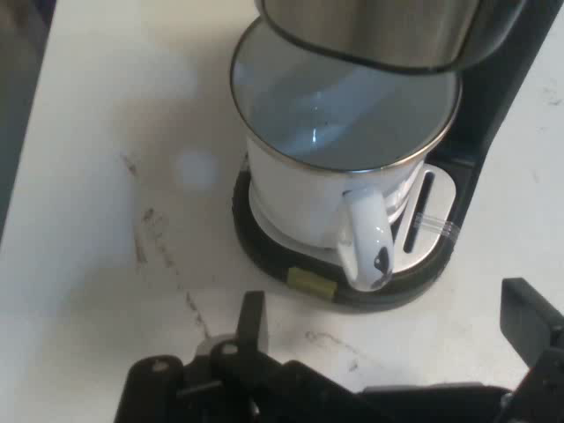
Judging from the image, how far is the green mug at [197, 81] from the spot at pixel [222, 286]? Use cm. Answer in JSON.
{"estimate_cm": null}
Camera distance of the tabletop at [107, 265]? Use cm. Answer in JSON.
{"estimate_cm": 27.4}
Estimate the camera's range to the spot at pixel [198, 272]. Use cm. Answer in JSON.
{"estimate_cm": 27.2}
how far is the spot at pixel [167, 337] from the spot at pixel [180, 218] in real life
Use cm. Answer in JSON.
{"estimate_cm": 6.4}
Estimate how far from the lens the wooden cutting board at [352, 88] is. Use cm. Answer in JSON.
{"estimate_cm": null}
